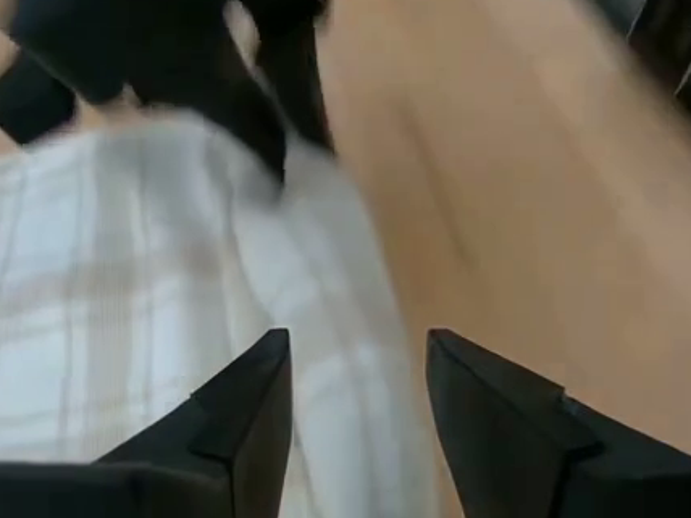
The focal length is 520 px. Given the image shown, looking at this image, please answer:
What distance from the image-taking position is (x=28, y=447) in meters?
0.204

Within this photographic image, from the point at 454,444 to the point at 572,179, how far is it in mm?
195

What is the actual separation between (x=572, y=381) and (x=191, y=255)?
17.2 centimetres

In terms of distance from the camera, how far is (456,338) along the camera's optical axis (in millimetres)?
101

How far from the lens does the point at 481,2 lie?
33.1cm

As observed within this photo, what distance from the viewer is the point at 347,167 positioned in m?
0.270

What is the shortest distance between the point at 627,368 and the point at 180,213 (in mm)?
207

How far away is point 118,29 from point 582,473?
0.518 feet

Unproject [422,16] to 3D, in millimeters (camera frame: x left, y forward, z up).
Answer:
(-47, 329, 149)

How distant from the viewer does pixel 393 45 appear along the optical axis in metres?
0.318

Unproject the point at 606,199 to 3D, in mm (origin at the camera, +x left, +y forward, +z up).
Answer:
(-117, 244, 27)

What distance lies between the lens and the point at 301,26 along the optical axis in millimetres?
208

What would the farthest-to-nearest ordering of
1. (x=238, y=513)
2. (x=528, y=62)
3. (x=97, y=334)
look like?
(x=528, y=62), (x=97, y=334), (x=238, y=513)

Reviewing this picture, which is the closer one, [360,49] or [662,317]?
[662,317]

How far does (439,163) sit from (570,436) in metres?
0.213

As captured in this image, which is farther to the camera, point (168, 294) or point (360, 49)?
point (360, 49)

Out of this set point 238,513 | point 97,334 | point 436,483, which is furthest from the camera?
point 97,334

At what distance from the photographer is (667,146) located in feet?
0.839

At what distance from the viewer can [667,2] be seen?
0.235m

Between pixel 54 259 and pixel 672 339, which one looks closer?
pixel 672 339

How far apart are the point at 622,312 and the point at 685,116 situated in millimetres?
110

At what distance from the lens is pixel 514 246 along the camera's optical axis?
235 millimetres

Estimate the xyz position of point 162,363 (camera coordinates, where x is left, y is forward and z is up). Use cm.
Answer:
(7.9, 21.8, -4.5)
